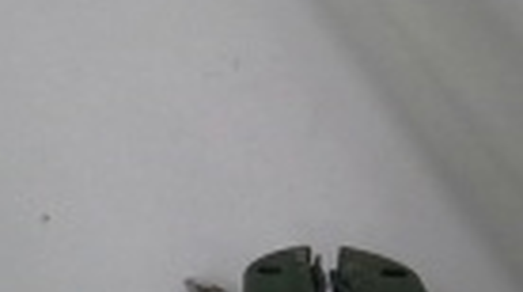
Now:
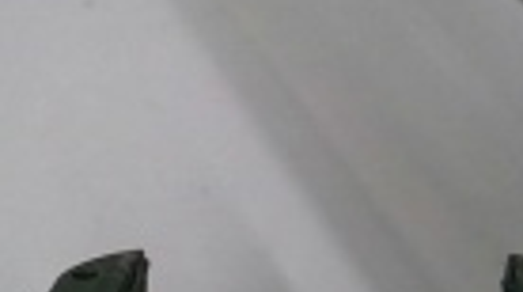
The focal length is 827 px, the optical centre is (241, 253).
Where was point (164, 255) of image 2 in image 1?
[191, 144]
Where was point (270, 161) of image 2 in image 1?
[314, 27]
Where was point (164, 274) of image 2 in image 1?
[186, 161]
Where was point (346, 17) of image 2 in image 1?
out of view
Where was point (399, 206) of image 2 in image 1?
[471, 78]
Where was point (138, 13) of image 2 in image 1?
out of view
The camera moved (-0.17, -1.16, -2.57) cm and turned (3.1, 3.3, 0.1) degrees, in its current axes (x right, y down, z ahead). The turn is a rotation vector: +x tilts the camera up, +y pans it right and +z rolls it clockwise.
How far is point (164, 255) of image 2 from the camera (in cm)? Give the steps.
Match in image 1: (191, 144)
Lens distortion: small
Without the rotation = (191, 144) rotated by (-3.1, -3.3, -0.1) degrees = (143, 189)
Disparity in y = 189 - 255 = -66 px
Pixels from centre = 189 - 253 = -64 px
Depth = (focal length * move down - pixels from centre * move ahead) / disparity = (827 * (-1.16) - (-64) * (-2.57)) / (-66) = (-959.32 - 164.48) / (-66) = -1123.8 / (-66) = 17.0 cm
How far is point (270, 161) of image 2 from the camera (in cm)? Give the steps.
Match in image 1: (314, 27)
Lens distortion: small
Without the rotation = (314, 27) rotated by (-3.1, -3.3, -0.1) degrees = (265, 75)
Disparity in y = 75 - 161 = -86 px
Pixels from centre = 75 - 253 = -178 px
Depth = (focal length * move down - pixels from centre * move ahead) / disparity = (827 * (-1.16) - (-178) * (-2.57)) / (-86) = (-959.32 - 457.46) / (-86) = -1416.78 / (-86) = 16.5 cm
